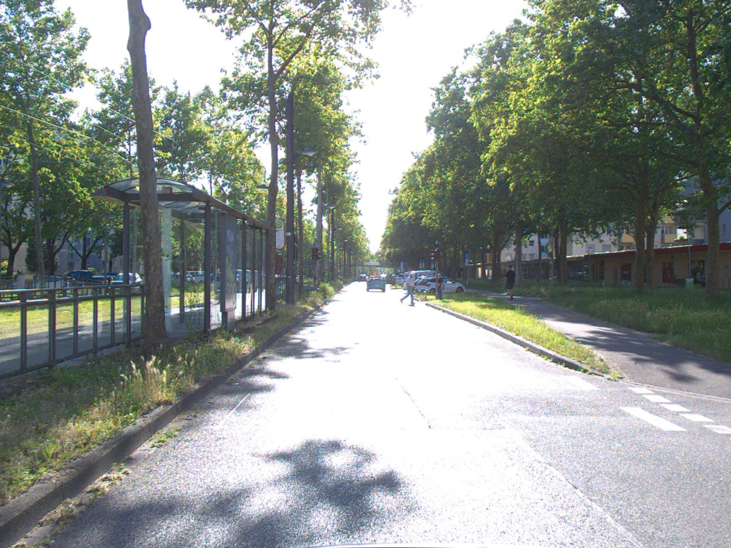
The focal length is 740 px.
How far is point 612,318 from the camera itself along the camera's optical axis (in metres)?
22.7

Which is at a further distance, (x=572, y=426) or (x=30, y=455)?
(x=572, y=426)

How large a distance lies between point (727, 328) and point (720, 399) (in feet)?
16.7

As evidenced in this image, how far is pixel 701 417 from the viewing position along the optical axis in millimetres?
8135

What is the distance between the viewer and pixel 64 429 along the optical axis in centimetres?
617

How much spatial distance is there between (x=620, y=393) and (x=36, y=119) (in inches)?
1194

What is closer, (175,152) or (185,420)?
(185,420)

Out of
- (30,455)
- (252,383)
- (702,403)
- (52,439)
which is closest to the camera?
(30,455)

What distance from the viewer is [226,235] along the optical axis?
47.9ft

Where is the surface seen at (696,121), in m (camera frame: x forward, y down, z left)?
(26.78, -5.37, -12.19)

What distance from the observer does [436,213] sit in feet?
243

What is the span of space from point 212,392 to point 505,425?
3.93 metres

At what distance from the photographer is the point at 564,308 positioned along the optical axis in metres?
29.5

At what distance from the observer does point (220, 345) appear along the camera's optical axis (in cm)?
1204

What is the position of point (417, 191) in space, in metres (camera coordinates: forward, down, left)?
(77.07, -8.26, -5.50)

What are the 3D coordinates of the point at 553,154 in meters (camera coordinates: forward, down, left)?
(30.93, -4.83, -7.95)

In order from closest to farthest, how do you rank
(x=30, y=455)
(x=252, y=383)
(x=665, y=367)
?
(x=30, y=455)
(x=252, y=383)
(x=665, y=367)

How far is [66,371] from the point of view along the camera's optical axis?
8.51 m

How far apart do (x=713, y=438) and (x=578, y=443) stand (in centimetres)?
141

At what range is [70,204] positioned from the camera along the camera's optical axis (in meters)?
70.2

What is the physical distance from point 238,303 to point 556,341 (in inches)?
265

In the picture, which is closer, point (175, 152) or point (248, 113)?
point (248, 113)

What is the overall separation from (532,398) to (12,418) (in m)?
5.92
